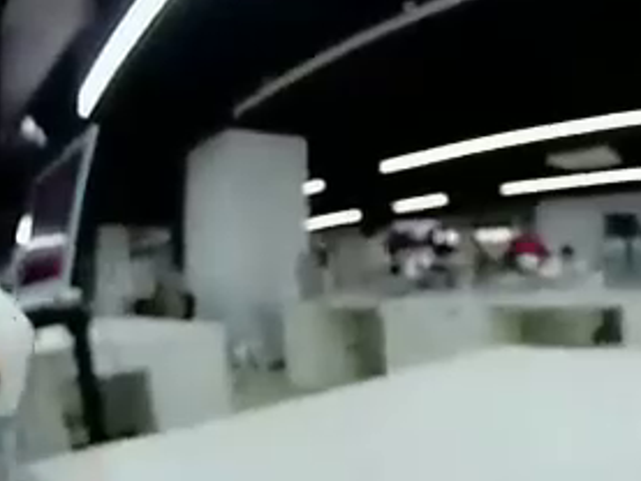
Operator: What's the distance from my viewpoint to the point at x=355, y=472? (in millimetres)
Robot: 403mm.
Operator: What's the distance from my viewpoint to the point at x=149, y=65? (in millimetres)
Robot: 4113mm.
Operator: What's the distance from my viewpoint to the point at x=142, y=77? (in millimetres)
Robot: 4345mm.
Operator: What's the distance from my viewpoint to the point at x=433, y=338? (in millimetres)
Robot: 2855mm.
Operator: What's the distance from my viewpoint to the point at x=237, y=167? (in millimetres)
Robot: 4941mm.
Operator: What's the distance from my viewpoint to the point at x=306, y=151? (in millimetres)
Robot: 5382mm.
